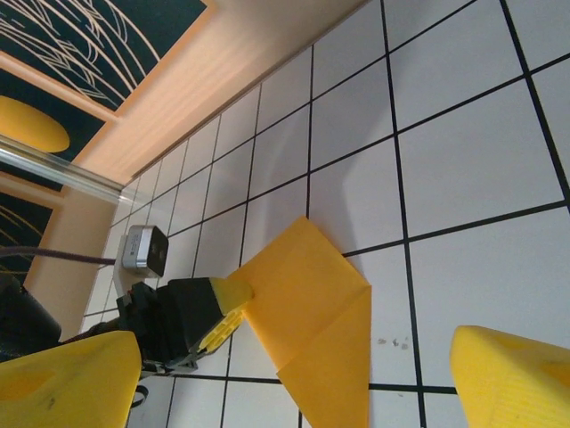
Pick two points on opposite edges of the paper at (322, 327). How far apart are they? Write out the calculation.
Real size ≈ 16.1 cm
Edge pixels: (275, 241), (368, 412)
Apparent size = sqrt((368 - 275)^2 + (412 - 241)^2) = 195 px
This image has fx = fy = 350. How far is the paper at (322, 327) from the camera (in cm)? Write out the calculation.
Distance = focal length * real size / apparent size = 350 * 16.1 / 195 = 28.9 cm
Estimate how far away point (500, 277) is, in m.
0.210
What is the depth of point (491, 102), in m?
0.253
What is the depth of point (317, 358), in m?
0.264
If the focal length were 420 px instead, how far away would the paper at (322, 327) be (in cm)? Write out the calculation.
Distance = focal length * real size / apparent size = 420 * 16.1 / 195 = 34.7 cm
